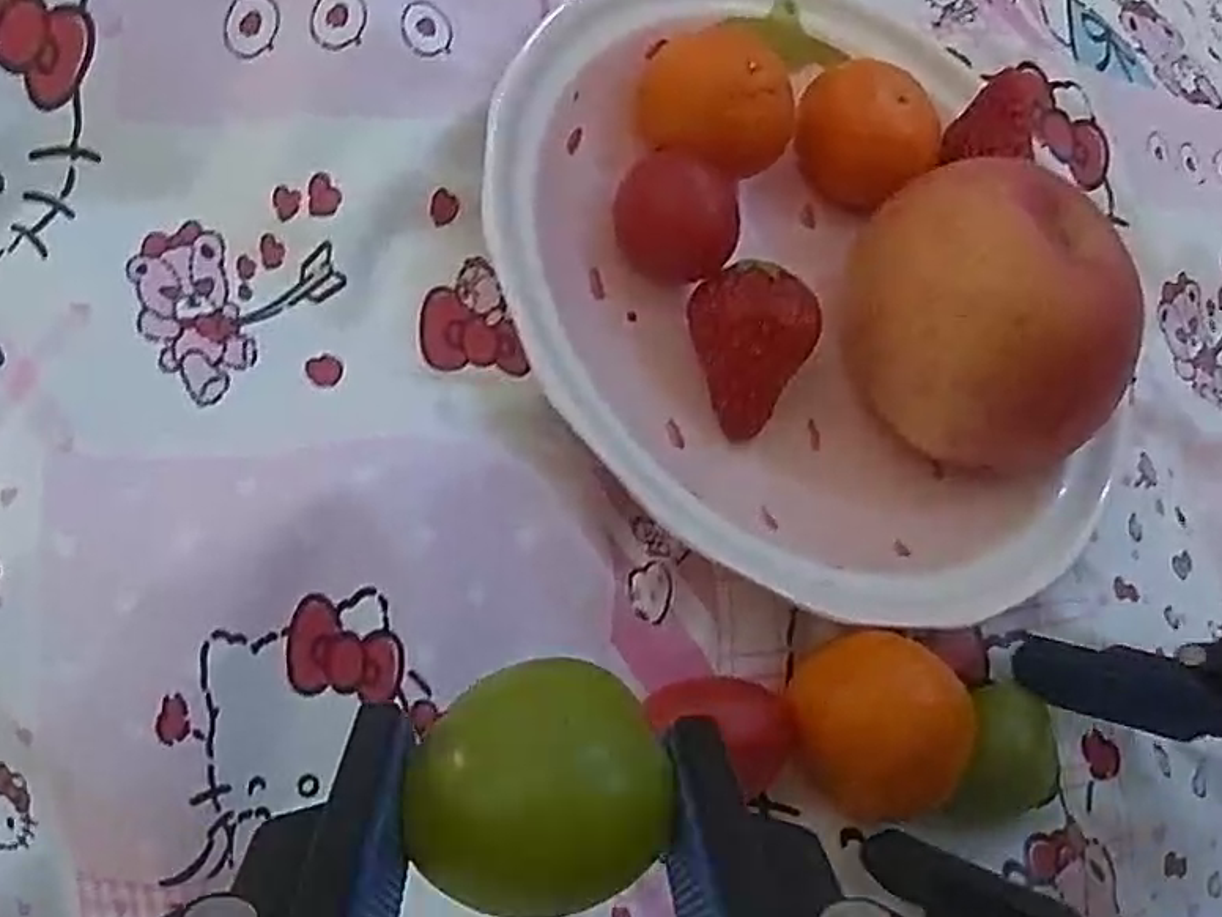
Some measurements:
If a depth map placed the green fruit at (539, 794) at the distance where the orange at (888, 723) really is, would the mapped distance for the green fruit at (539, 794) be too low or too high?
Too high
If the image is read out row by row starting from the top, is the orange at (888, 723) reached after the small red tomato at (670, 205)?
Yes
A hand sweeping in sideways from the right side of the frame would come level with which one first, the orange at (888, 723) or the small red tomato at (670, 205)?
The orange
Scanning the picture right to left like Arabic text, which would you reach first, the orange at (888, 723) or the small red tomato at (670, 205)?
The orange
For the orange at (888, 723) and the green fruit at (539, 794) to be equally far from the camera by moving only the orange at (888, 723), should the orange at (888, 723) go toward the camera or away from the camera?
Toward the camera
